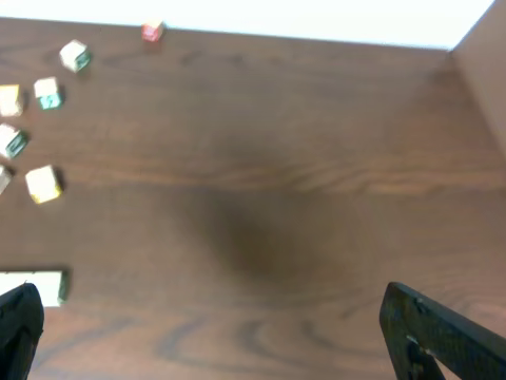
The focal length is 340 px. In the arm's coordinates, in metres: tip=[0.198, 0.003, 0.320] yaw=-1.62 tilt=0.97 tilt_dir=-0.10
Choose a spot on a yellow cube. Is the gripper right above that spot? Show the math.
Yellow cube: pixel (41, 177)
Going straight down, the gripper lands at: (183, 373)
Gap right in the picture ≈ -0.195 m
Gap up in the picture ≈ 0.219 m
Picture right, in the arm's axes = (cos(yaw), sin(yaw)) = (cos(-1.62), sin(-1.62)) = (-0.049, -0.999)
Picture up, in the arm's axes = (-sin(yaw), cos(yaw)) = (0.999, -0.049)
Move = gap right × picture right + gap up × picture up = -0.195 × (-0.049, -0.999) + 0.219 × (0.999, -0.049) = (0.228, 0.184) m
Target = tip + move = (0.198, 0.003) + (0.228, 0.184) = (0.426, 0.187) m
Distance to move = √(0.228² + 0.184²) = 0.293 m
Lined up (within 0.02 m)? 0.293 ≥ 0.02, so no
